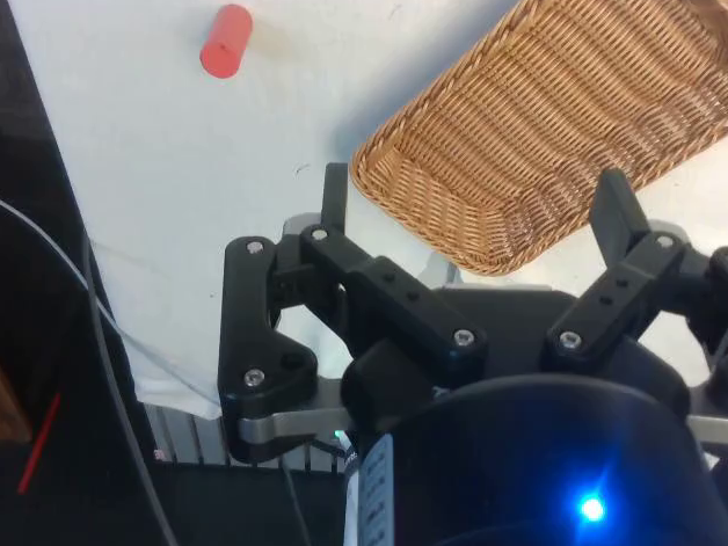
point (19, 155) vs point (639, 121), which is further away point (19, 155)
Give the 3D distance separating point (19, 155) and point (598, 30). Measure in mm. 1444
I want to know how far point (598, 30) is from the camera. Measure in mm. 549
Depth of point (322, 448) from the viewer in mm? 1013
How far back from the lens is point (690, 190) in mm? 660
Which one is closer up, point (533, 88) or point (263, 518)? point (533, 88)
